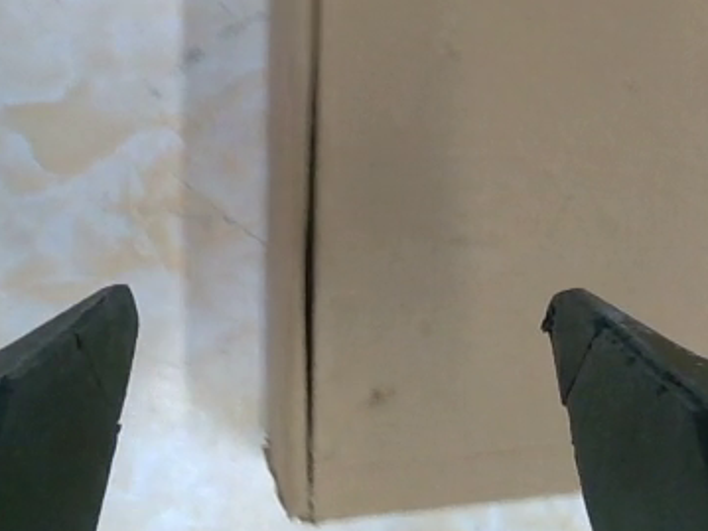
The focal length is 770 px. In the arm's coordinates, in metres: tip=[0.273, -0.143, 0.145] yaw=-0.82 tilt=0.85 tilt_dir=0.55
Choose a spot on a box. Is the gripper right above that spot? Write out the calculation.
Box: at (703, 129)
Spot straight below the gripper: (298, 267)
Offset right in the image ≈ 0.129 m
Offset up in the image ≈ 0.041 m
Image right, in the arm's axes = (cos(yaw), sin(yaw)) = (cos(-0.82), sin(-0.82)) = (0.682, -0.731)
Image up, in the arm's axes = (-sin(yaw), cos(yaw)) = (0.731, 0.682)
Move = offset right × image right + offset up × image up = 0.129 × (0.682, -0.731) + 0.041 × (0.731, 0.682) = (0.118, -0.066) m
Target = tip + move = (0.273, -0.143) + (0.118, -0.066) = (0.391, -0.209) m
Distance to move = √(0.118² + (-0.066)²) = 0.135 m
Lined up (within 0.02 m)? 0.135 ≥ 0.02, so no
